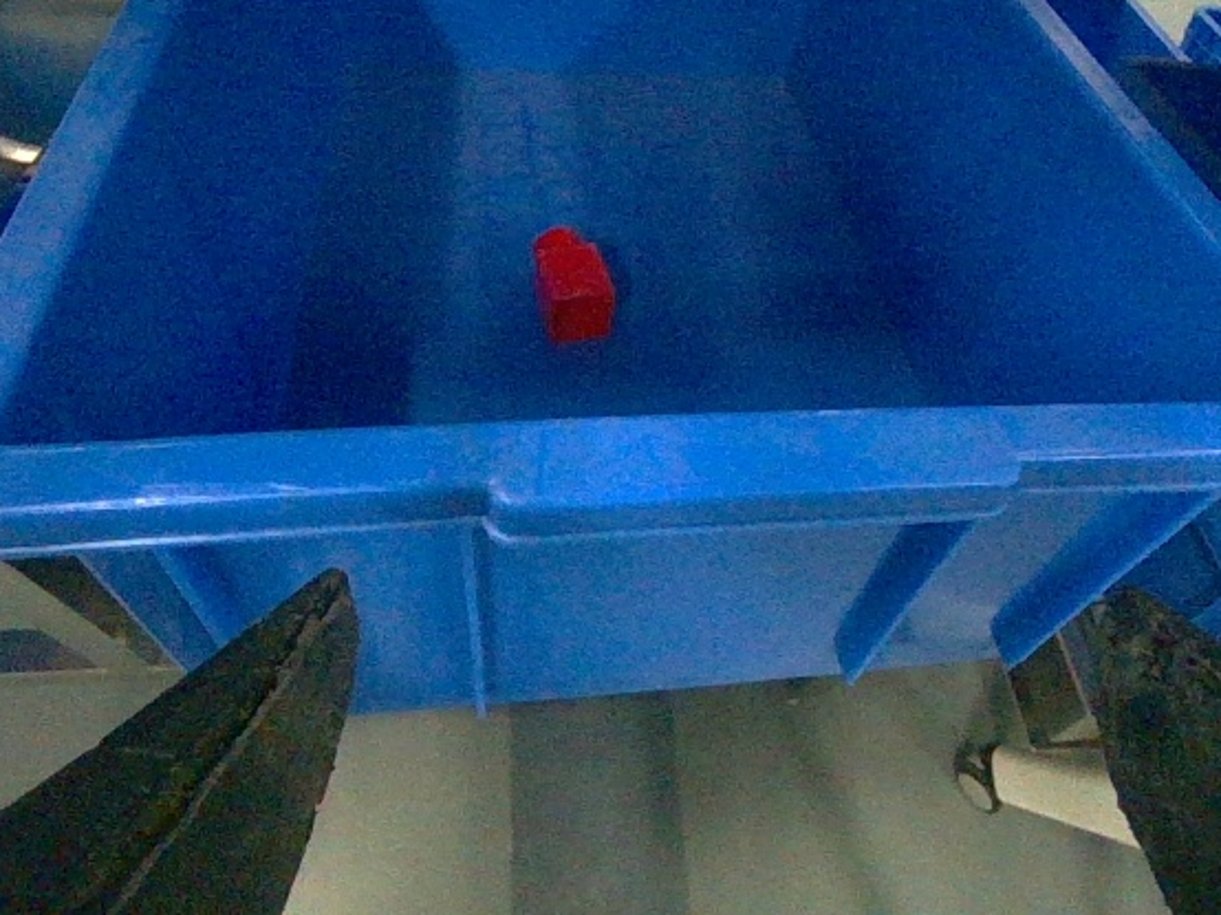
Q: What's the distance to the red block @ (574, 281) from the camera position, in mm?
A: 429 mm
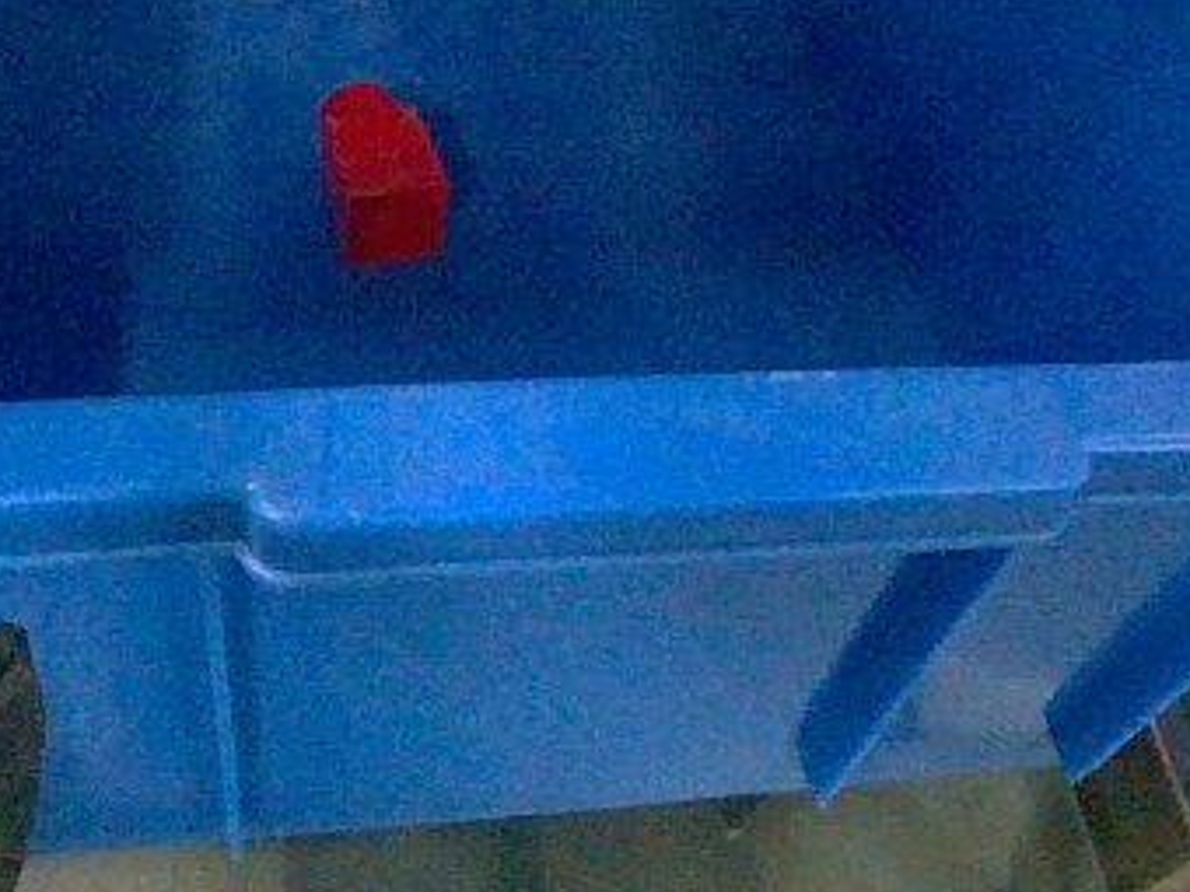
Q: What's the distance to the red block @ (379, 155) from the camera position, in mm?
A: 430 mm
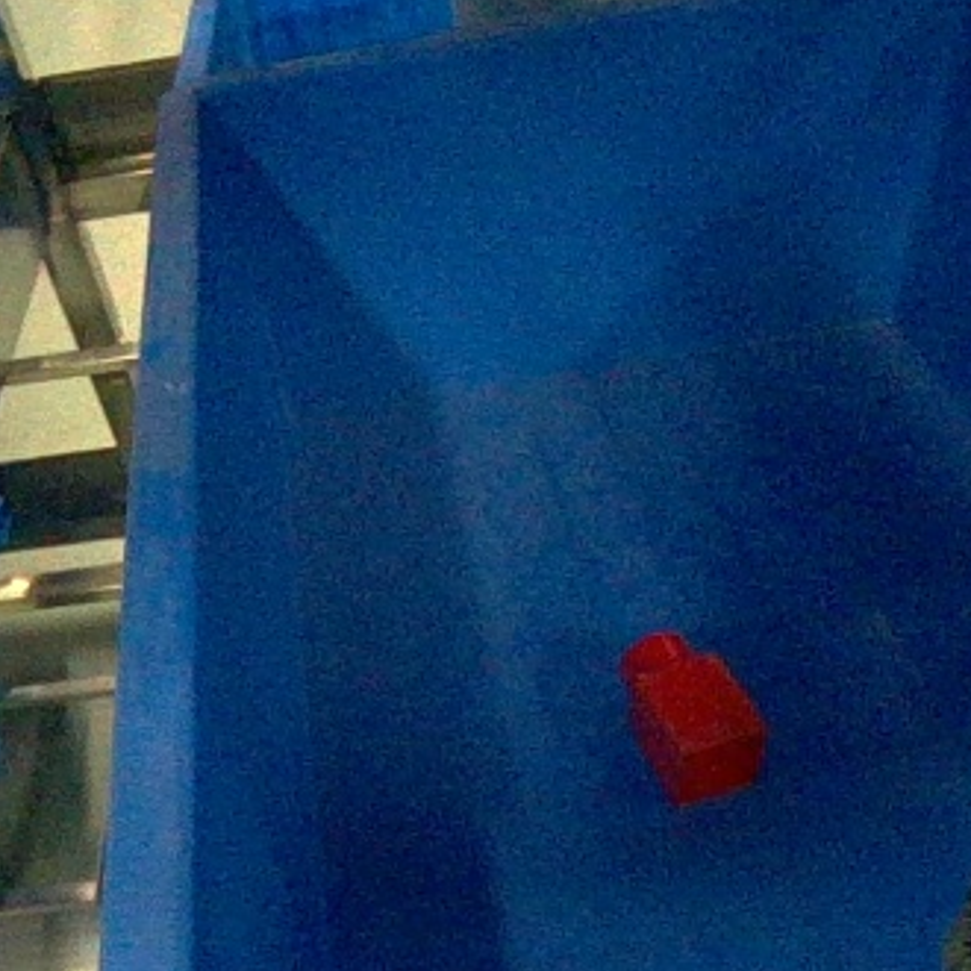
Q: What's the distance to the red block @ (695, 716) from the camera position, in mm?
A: 391 mm
